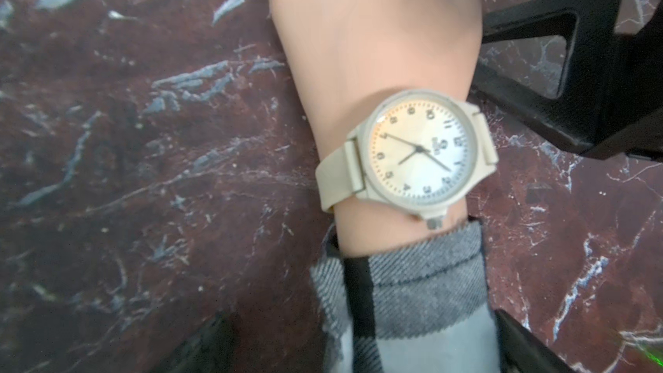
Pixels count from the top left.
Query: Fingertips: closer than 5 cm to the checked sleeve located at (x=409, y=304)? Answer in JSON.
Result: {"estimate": true}
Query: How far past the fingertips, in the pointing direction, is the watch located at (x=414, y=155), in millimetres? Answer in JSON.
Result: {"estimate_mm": 7}
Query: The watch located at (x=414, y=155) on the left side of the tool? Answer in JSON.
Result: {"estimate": false}
